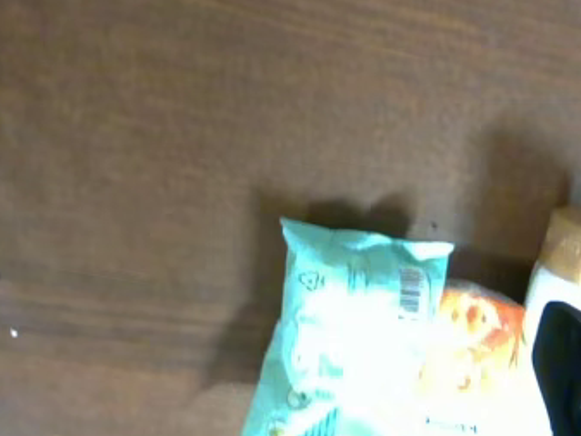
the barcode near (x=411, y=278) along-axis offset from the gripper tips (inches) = 5.1
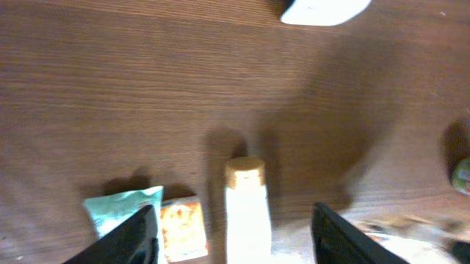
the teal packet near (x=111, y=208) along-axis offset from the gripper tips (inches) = 4.8
